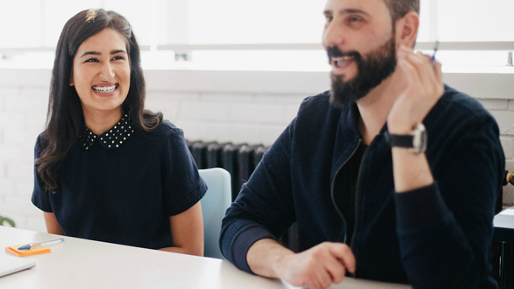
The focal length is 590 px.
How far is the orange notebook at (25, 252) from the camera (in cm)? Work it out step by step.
Opposite edges: (6, 250), (50, 250)
Real size ≈ 10.7 cm
Apparent size = 50 - 6 = 44 px
Distance = focal length · real size / apparent size = 590 · 10.7 / 44 = 143.5 cm
